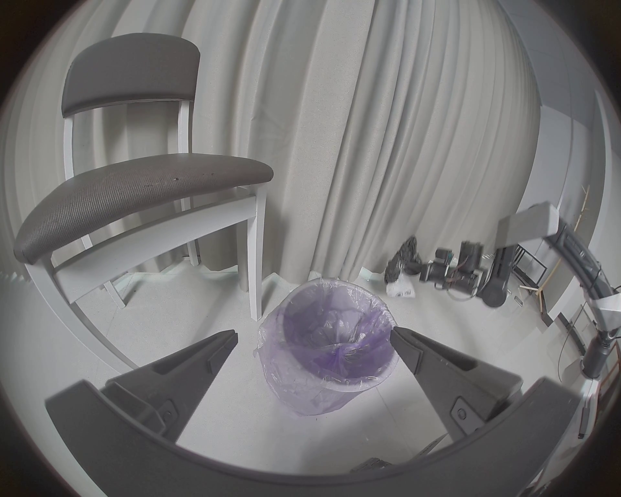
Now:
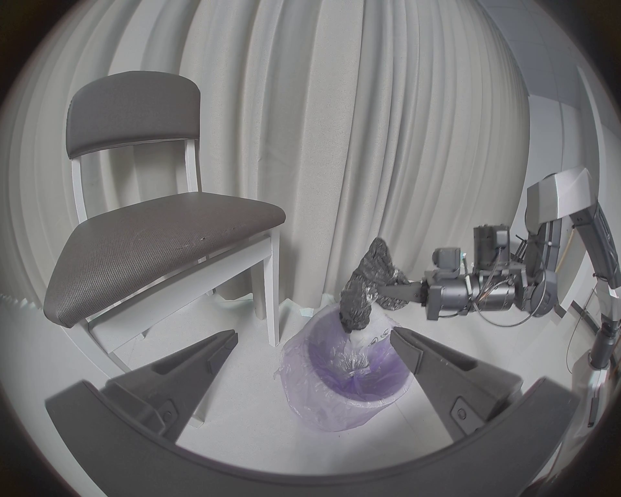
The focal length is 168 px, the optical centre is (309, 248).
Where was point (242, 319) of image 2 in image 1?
[226, 291]
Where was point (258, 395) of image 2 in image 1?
[235, 370]
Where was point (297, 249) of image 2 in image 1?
[287, 219]
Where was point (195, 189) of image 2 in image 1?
[185, 151]
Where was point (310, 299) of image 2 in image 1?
[297, 274]
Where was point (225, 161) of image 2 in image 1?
[218, 122]
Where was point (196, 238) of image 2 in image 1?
[170, 177]
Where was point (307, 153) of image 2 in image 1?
[305, 119]
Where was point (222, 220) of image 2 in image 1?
[202, 165]
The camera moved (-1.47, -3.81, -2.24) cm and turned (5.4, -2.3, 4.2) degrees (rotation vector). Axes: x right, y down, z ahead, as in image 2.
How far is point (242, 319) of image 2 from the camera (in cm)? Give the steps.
Same point in image 1: (226, 291)
Lens distortion: too large to triangulate
Depth ≈ 58.2 cm
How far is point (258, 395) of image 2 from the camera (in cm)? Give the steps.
Same point in image 1: (235, 370)
Lens distortion: too large to triangulate
Depth ≈ 35.3 cm
